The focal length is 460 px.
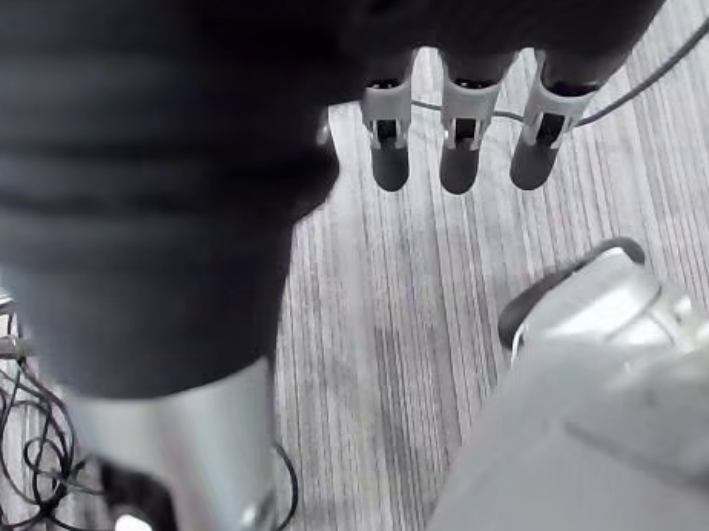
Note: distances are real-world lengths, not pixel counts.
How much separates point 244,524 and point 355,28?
112mm

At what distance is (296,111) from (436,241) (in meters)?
0.569

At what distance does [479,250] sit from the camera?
597mm

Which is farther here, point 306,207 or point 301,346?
point 301,346

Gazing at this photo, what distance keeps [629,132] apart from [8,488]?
1077 mm

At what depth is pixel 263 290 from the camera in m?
0.091

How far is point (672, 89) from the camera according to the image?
0.537 m

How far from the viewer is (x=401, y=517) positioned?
58.9 cm

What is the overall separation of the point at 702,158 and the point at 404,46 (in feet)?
1.984

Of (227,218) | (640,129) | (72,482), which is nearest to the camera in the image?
(227,218)

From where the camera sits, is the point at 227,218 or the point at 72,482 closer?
the point at 227,218

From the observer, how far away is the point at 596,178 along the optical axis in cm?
55.7

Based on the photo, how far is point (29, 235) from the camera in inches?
2.86

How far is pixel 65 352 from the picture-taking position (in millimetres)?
89

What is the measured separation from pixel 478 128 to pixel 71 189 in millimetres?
132

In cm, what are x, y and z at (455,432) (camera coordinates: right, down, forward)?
(12.9, 21.3, 58.2)

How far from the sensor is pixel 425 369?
0.603 metres

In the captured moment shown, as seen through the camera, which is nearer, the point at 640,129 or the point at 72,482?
the point at 640,129

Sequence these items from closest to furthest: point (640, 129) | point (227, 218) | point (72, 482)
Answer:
point (227, 218) < point (640, 129) < point (72, 482)

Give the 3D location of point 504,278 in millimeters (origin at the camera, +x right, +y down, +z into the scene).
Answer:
(192, 17, 582)

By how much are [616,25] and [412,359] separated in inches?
22.20

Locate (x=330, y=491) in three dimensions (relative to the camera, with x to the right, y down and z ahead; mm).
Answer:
(-31, 305, 624)

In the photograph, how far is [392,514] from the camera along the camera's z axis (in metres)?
0.594
